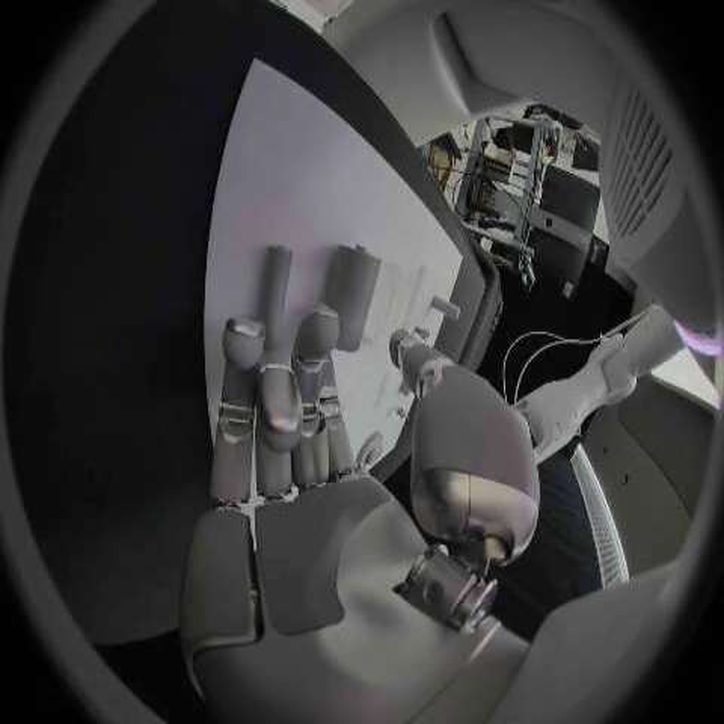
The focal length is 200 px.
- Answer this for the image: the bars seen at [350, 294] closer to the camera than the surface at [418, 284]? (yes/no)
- Yes
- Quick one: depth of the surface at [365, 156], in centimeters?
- About 12.2 cm
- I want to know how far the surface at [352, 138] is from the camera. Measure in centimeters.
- About 10.8 cm
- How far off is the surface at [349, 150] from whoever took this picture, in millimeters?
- About 111 mm
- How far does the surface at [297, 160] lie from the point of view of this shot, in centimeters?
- About 9.4 cm
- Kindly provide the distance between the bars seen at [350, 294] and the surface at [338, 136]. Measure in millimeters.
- About 91 mm
